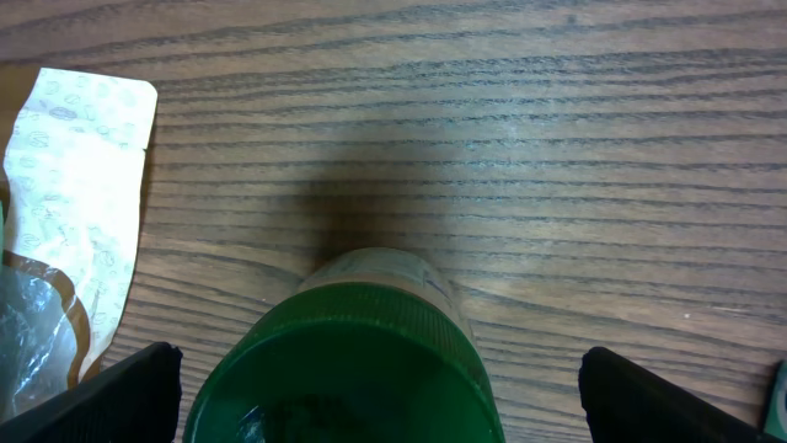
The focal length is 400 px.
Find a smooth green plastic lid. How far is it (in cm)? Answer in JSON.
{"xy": [353, 368], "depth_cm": 7.5}
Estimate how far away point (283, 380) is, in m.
0.076
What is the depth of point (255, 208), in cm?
15.9
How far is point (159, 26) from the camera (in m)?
0.156
